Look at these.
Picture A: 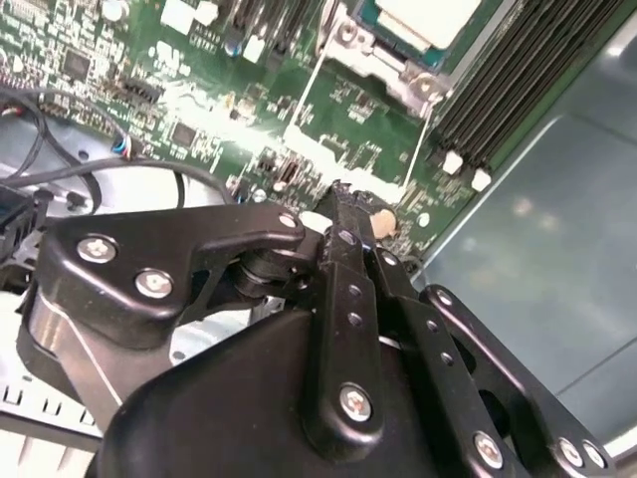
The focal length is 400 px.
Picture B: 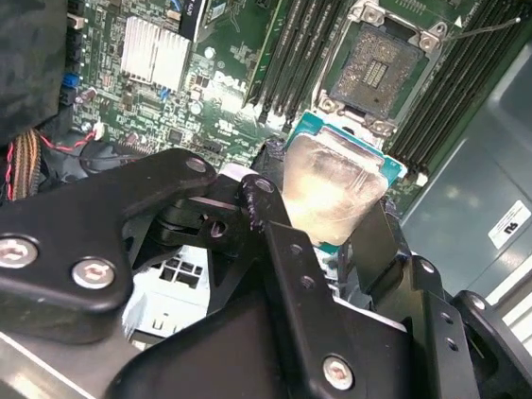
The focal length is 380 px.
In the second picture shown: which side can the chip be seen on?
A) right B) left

A)

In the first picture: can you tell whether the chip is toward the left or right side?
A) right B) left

B)

